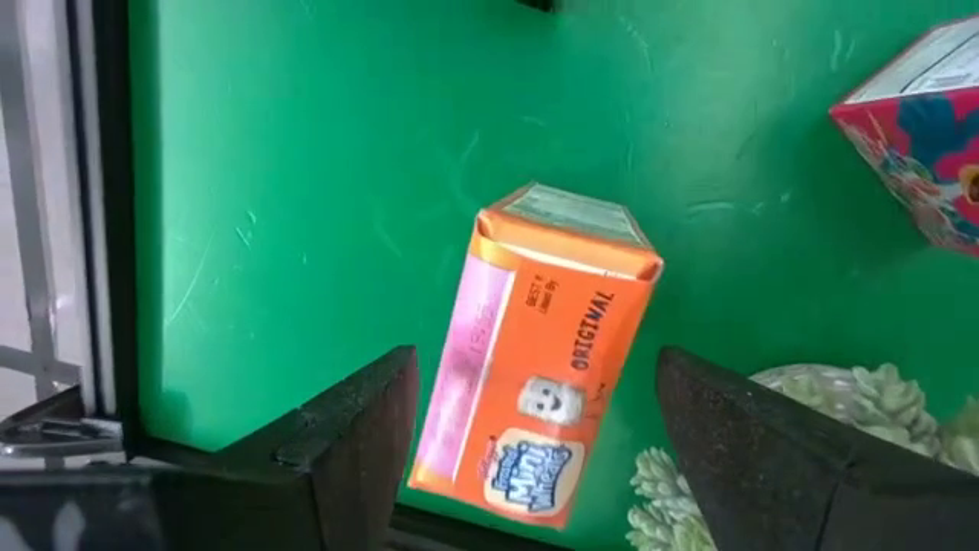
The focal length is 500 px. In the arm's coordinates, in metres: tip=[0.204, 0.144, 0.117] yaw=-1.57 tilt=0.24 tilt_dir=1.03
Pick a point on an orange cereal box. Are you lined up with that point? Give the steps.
Orange cereal box: pixel (545, 375)
Going straight down, the gripper lands at: (539, 366)
Error right in the image ≈ 0.002 m
Error up in the image ≈ -0.003 m
Image right, in the arm's axes = (cos(yaw), sin(yaw)) = (cos(-1.57), sin(-1.57)) = (0.001, -1.000)
Image up, in the arm's axes = (-sin(yaw), cos(yaw)) = (1.000, 0.001)
Move = error right × image right + error up × image up = 0.002 × (0.001, -1.000) + (-0.003) × (1.000, 0.001) = (-0.003, -0.002) m
Target = tip + move = (0.204, 0.144) + (-0.003, -0.002) = (0.201, 0.142) m
Distance to move = √((-0.003)² + (-0.002)²) = 0.004 m
Lined up (within 0.02 m)? 0.004 < 0.02, so yes
